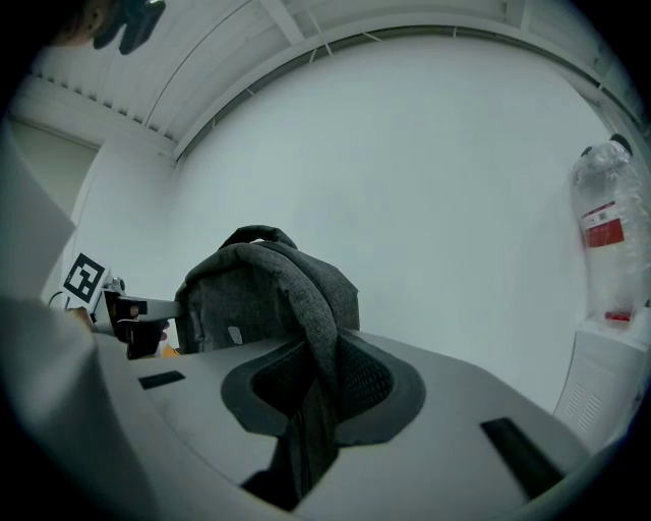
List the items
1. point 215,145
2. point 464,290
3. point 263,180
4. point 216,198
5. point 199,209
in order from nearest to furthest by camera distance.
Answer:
point 464,290 → point 263,180 → point 216,198 → point 199,209 → point 215,145

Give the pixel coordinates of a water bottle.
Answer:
(605,233)

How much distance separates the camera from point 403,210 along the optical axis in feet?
1.194

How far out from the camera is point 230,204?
2.172ft

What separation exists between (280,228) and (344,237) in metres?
0.231

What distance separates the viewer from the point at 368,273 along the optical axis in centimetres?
38.0

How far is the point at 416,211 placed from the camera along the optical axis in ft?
1.149

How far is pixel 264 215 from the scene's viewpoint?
54.9 cm

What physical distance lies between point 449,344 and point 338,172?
56.7 centimetres

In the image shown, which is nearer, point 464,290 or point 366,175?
point 464,290

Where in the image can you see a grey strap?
(320, 316)

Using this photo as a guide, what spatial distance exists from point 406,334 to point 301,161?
64.4 cm

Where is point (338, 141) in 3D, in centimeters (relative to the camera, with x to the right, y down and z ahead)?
(4.0, -40.5, 46.8)

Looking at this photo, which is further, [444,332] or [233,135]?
[233,135]

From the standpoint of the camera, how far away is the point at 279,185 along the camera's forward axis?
1.778 feet

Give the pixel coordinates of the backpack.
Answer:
[255,295]

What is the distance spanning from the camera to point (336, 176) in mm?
451

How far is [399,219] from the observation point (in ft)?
1.199

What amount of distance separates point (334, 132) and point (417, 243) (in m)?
0.490

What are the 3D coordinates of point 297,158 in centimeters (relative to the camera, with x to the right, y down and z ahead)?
(-11.3, -38.0, 52.8)
